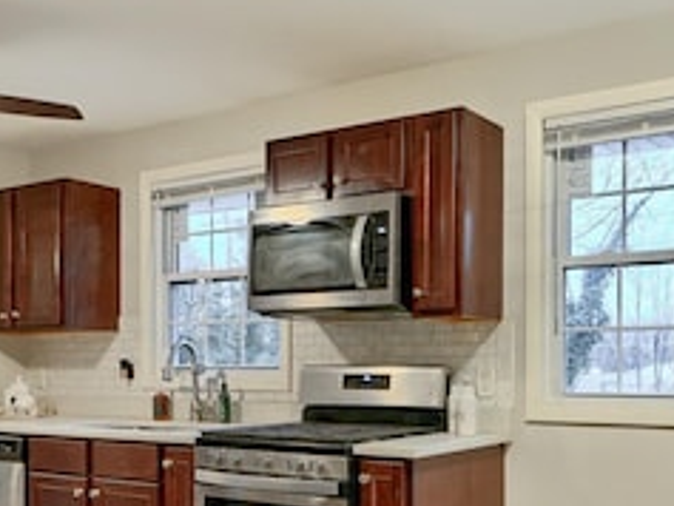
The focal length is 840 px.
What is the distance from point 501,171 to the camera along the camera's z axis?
3.41m

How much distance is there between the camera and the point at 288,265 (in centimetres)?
362

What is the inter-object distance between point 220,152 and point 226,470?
187 centimetres

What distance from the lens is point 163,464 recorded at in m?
3.56

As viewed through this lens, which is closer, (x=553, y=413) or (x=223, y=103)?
(x=553, y=413)

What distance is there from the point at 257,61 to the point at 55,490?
208cm

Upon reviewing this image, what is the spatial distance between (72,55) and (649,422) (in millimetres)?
2834

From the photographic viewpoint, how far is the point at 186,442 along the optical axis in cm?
349

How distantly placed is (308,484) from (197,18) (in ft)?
5.89

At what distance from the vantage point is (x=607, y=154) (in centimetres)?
320

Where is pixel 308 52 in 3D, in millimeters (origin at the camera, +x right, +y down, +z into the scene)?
(-79, -804, 3741)

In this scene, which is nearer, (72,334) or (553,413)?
(553,413)

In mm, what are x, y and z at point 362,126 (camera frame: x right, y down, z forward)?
(130, -491, 3537)

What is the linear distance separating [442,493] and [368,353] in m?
1.02

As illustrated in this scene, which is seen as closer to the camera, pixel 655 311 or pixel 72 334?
pixel 655 311

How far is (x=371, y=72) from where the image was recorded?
12.8 feet

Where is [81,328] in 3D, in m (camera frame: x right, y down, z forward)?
(-1.30, 0.43, 4.82)

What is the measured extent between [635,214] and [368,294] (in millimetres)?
1075

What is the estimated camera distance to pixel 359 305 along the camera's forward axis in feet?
11.0

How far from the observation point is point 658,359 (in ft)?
9.66

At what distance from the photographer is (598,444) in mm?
2978
